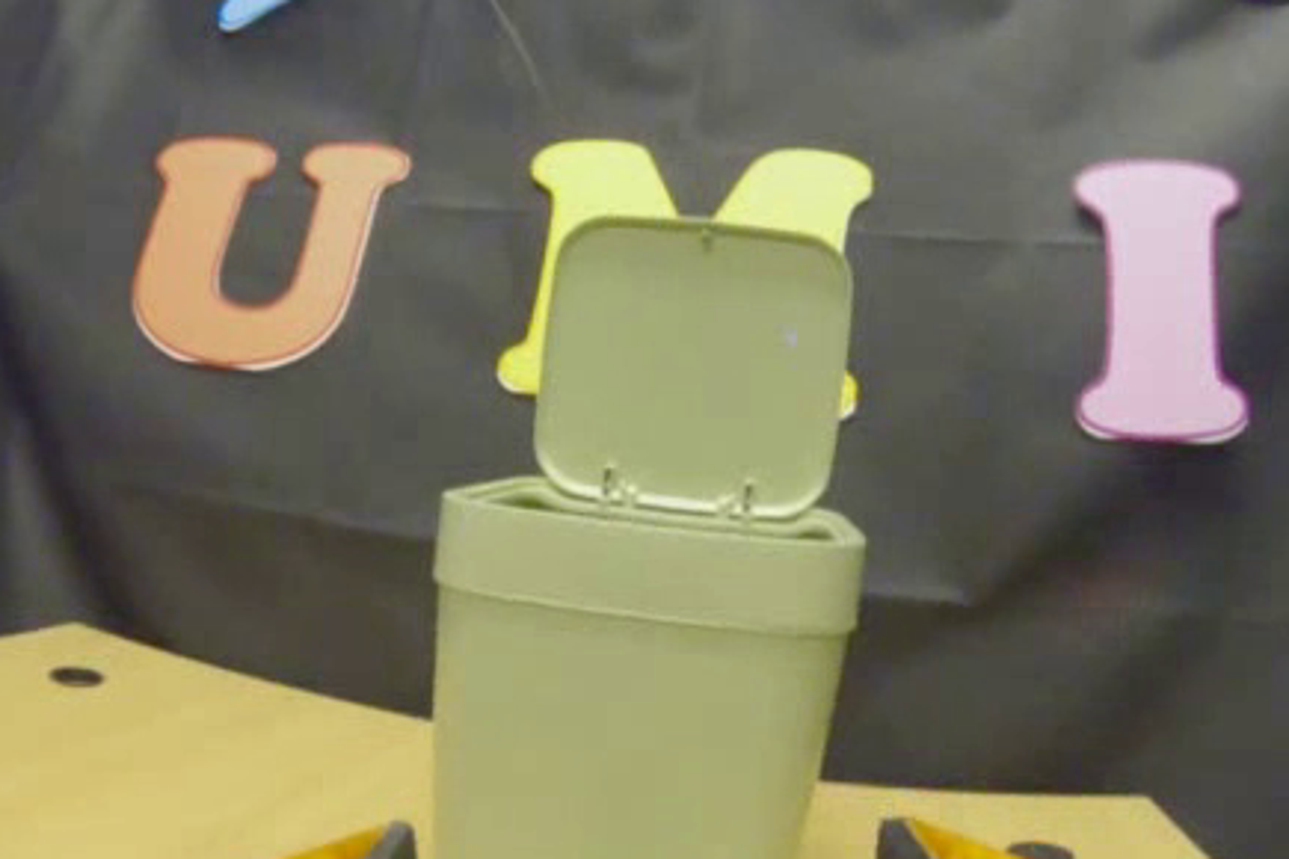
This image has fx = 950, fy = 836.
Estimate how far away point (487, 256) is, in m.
0.93
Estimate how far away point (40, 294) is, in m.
0.94
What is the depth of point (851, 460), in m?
0.85
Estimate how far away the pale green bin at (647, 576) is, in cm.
42.7
